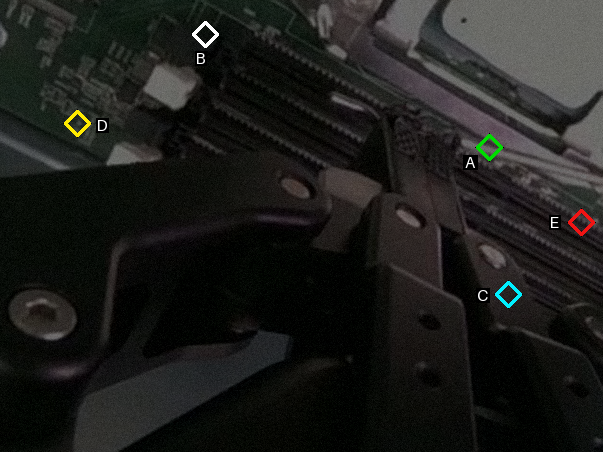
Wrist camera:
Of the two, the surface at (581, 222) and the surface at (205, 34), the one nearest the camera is the surface at (205, 34).
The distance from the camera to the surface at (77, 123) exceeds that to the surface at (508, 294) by 2.4in.
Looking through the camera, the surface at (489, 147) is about 6.8in away.
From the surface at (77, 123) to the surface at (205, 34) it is 1.8in.
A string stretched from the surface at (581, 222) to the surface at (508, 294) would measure 3.0in.
